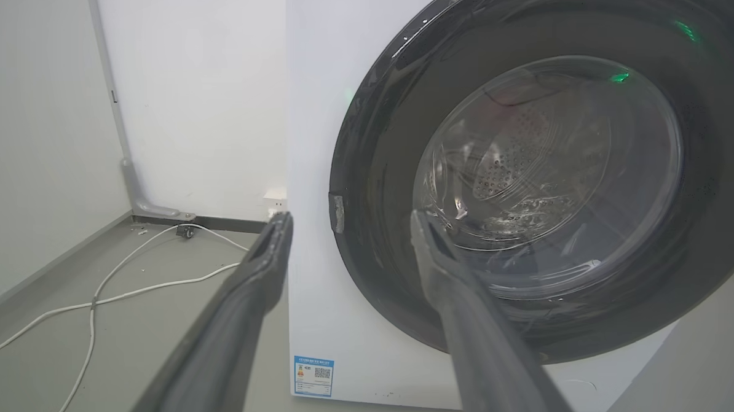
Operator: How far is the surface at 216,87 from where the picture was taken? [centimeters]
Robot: Depth: 89.1 centimeters.
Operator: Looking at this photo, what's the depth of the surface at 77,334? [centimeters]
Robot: The camera is 69.7 centimeters from the surface at 77,334.
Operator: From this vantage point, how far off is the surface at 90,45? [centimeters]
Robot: I'd estimate 77.8 centimeters.
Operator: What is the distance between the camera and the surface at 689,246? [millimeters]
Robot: Around 352 millimeters.
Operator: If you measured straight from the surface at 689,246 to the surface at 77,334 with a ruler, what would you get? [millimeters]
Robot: Around 1177 millimeters, point to point.
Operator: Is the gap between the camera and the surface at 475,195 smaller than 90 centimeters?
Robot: yes
